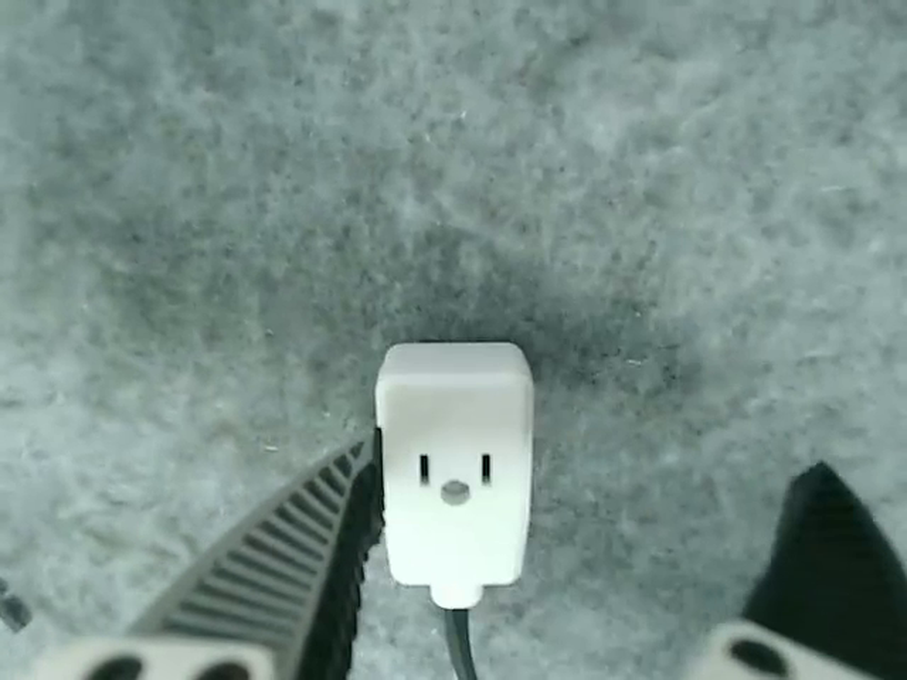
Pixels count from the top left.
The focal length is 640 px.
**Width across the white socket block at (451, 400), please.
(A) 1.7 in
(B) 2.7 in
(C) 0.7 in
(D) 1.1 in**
D

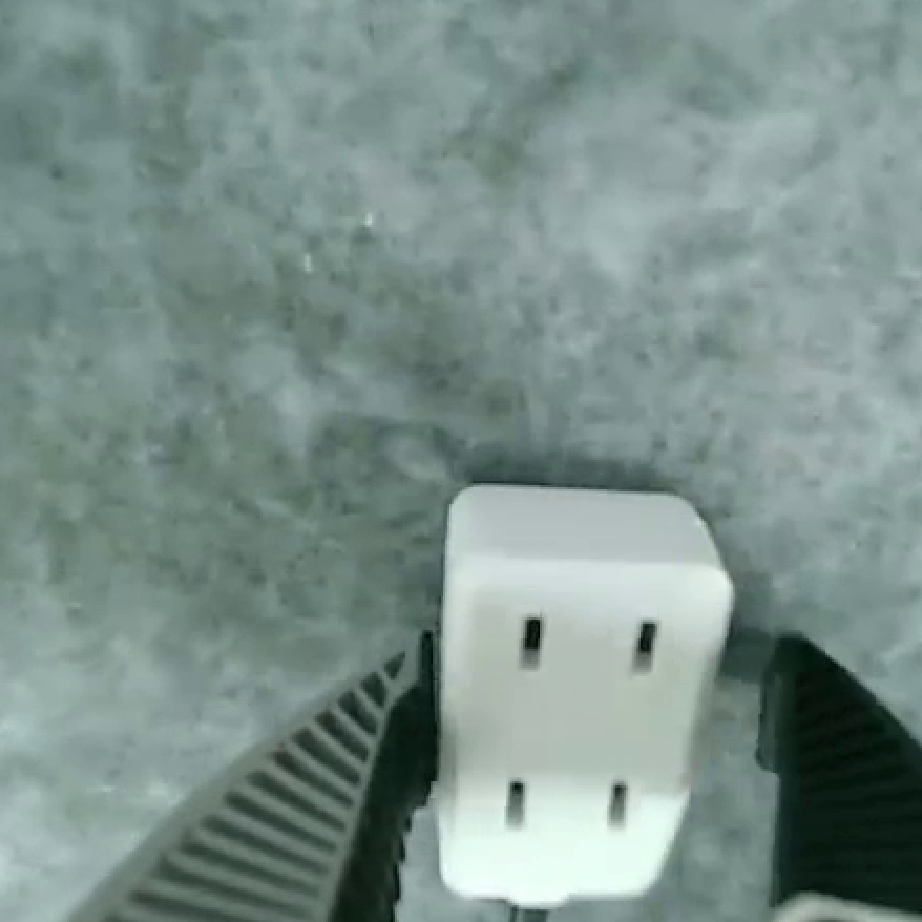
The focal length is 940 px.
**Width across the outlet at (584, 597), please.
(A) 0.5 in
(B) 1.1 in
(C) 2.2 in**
B

